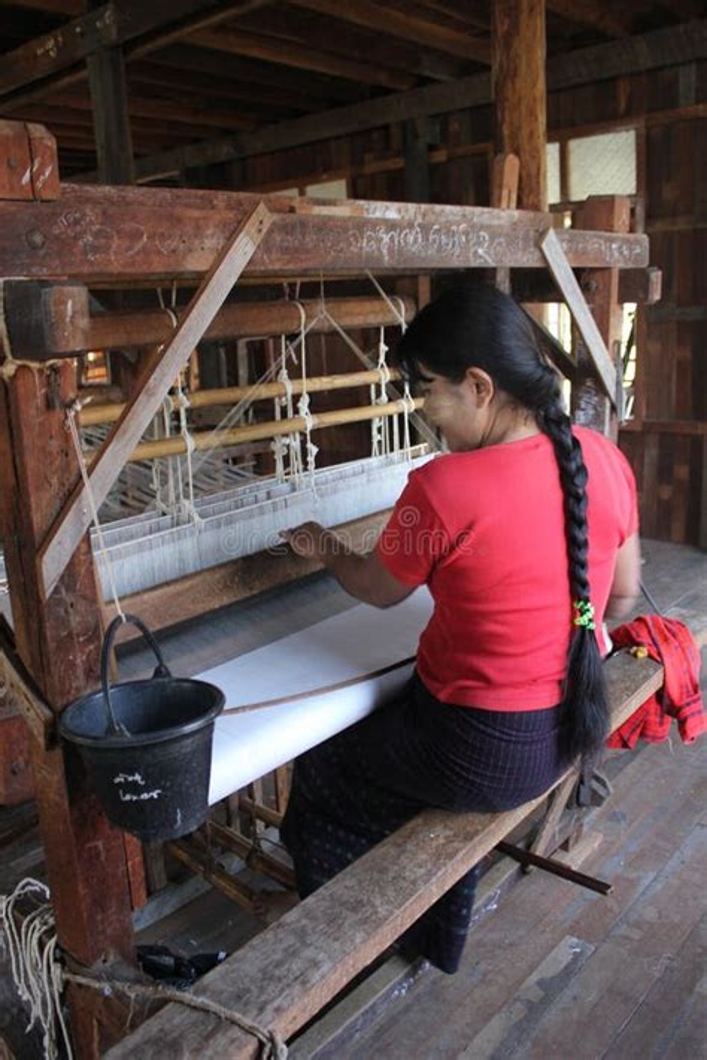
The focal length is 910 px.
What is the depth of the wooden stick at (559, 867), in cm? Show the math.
Edges: (495, 849), (611, 892)
True span: about 33.9 cm
Span in the image = sqrt((611 - 495)^2 + (892 - 849)^2) = 124 px
Distance from the camera = focal length * true span / span in the image = 910 * 33.9 / 124 = 248.8 cm
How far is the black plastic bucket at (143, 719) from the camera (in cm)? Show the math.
Edges: (140, 621), (142, 842)
True span: about 31.6 cm
Span in the image = sqrt((142 - 140)^2 + (842 - 621)^2) = 221 px
Distance from the camera = focal length * true span / span in the image = 910 * 31.6 / 221 = 130.1 cm
